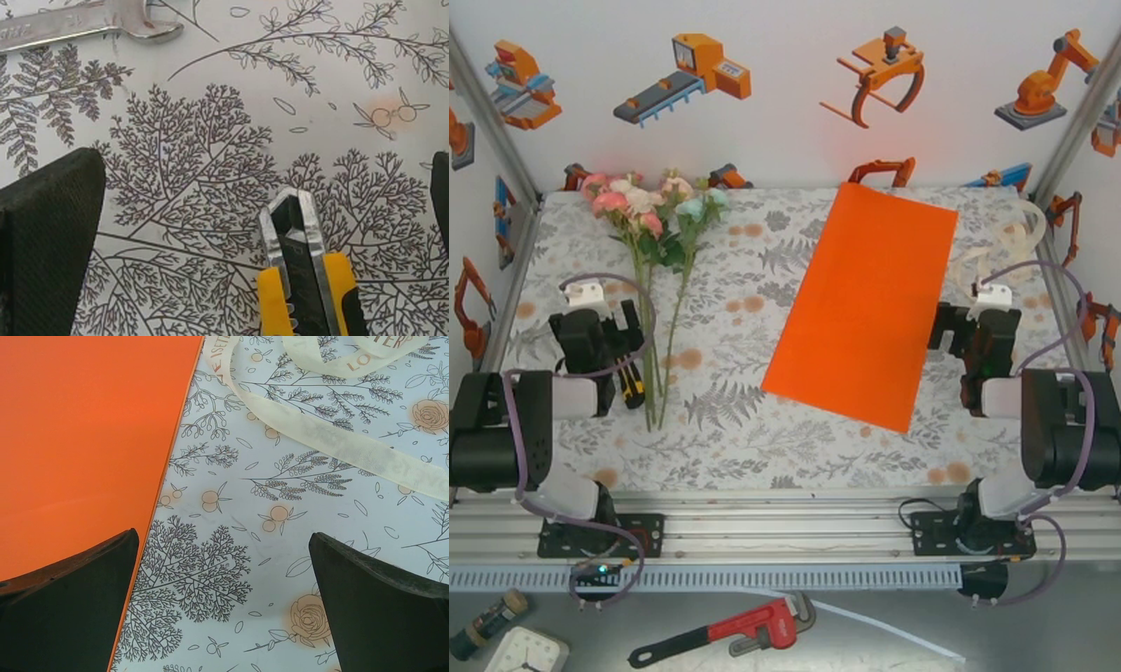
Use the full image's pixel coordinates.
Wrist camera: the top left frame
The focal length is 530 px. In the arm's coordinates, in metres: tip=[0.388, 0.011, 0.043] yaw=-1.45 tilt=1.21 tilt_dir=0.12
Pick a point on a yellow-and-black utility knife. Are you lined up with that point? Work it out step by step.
Yellow-and-black utility knife: pixel (307, 324)
Spot straight below the gripper: (265, 180)
Gap right in the picture ≈ 0.013 m
Gap up in the picture ≈ -0.044 m
Picture right, in the arm's axes = (cos(yaw), sin(yaw)) = (cos(-1.45), sin(-1.45)) = (0.121, -0.993)
Picture up, in the arm's axes = (-sin(yaw), cos(yaw)) = (0.993, 0.121)
Move = gap right · picture right + gap up · picture up = 0.013 · (0.121, -0.993) + (-0.044) · (0.993, 0.121) = (-0.042, -0.018) m
New position = tip + move = (0.388, 0.011) + (-0.042, -0.018) = (0.346, -0.007) m
Distance to move = √((-0.042)² + (-0.018)²) = 0.046 m
Lined up (within 0.02 m)? 0.046 ≥ 0.02, so no
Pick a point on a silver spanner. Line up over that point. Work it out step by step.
Silver spanner: pixel (8, 33)
Spot straight below the gripper: (265, 180)
Gap right in the picture ≈ -0.093 m
Gap up in the picture ≈ 0.054 m
Picture right, in the arm's axes = (cos(yaw), sin(yaw)) = (cos(-1.45), sin(-1.45)) = (0.121, -0.993)
Picture up, in the arm's axes = (-sin(yaw), cos(yaw)) = (0.993, 0.121)
Move = gap right · picture right + gap up · picture up = -0.093 · (0.121, -0.993) + 0.054 · (0.993, 0.121) = (0.042, 0.099) m
New position = tip + move = (0.388, 0.011) + (0.042, 0.099) = (0.430, 0.110) m
Distance to move = √(0.042² + 0.099²) = 0.108 m
Lined up already (within 0.02 m)? 0.108 ≥ 0.02, so no
